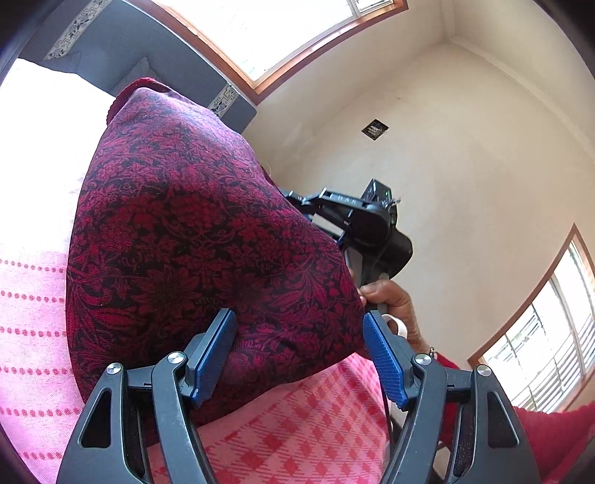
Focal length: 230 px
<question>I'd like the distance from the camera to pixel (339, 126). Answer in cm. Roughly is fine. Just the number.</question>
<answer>183</answer>
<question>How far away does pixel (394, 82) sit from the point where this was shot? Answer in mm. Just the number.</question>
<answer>1615</answer>
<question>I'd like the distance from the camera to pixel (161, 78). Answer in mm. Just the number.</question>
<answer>689</answer>
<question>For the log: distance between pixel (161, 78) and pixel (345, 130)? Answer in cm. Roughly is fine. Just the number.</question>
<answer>155</answer>
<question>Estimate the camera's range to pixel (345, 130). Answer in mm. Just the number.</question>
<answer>1799</answer>
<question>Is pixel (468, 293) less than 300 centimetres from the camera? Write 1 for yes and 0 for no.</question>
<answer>1</answer>
